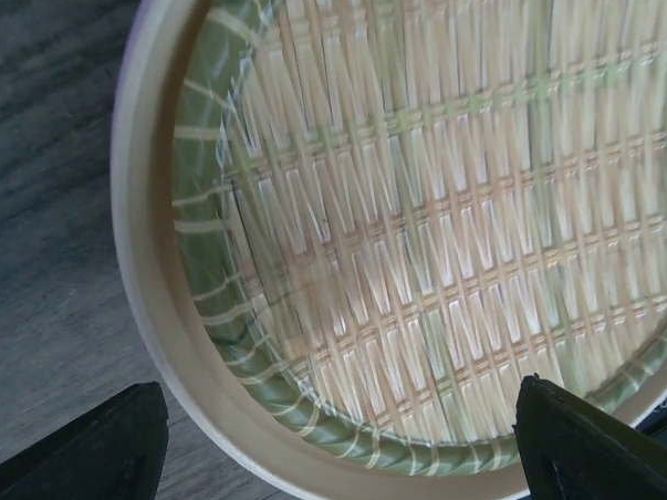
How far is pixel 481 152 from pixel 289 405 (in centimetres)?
9.0

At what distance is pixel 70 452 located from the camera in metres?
0.064

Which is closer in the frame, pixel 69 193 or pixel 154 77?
pixel 154 77

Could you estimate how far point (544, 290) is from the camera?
5.70 inches

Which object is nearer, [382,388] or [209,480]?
[382,388]

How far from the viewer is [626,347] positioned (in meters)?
0.148

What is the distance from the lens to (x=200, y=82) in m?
0.093

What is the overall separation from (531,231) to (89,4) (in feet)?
0.462

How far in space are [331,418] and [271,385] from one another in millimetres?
24

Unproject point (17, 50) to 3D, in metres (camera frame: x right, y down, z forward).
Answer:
(-0.080, -0.051, 0.110)

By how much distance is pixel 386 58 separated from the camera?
0.355ft

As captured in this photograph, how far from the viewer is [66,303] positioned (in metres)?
0.132

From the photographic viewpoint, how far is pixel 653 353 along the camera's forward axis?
0.152 m

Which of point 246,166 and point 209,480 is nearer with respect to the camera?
point 246,166

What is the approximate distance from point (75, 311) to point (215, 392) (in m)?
0.057

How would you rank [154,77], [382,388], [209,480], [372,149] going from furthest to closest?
[209,480], [382,388], [372,149], [154,77]

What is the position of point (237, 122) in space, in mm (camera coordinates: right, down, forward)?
(-22, -29, 99)

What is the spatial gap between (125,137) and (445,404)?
0.121 meters

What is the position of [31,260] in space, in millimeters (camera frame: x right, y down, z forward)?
(-88, 3, 126)

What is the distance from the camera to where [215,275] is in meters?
0.105

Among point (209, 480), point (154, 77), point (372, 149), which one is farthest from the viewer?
point (209, 480)

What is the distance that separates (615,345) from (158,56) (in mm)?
164

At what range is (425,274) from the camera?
13.0 cm
